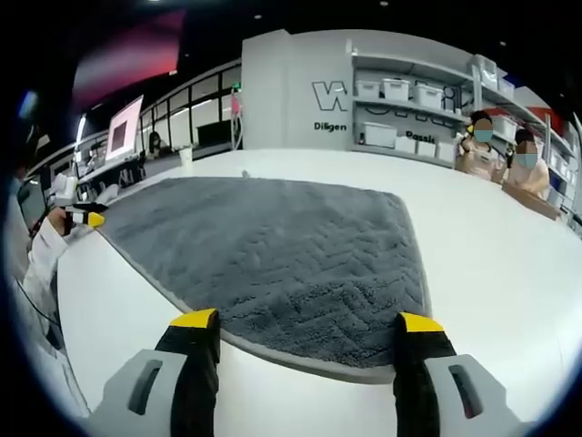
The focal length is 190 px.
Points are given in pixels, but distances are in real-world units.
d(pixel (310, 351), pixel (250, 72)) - 3353mm
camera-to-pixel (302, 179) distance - 431mm
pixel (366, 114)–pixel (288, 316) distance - 2753mm
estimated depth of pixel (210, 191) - 372mm
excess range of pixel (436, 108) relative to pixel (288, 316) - 1257mm
